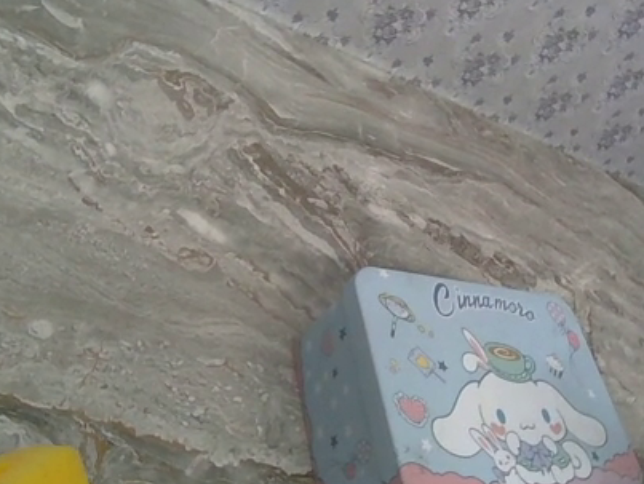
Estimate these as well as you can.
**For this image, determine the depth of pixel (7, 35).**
40.0 centimeters.

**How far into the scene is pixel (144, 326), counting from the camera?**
33.4 centimeters.

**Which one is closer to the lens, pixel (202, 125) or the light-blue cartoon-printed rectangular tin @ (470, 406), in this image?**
The light-blue cartoon-printed rectangular tin @ (470, 406).

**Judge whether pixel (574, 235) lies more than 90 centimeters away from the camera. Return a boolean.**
False

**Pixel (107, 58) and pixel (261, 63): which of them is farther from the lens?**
Pixel (261, 63).

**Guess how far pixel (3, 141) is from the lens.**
35.6 centimeters.

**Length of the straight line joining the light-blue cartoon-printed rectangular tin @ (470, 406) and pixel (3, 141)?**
28.8 centimeters.

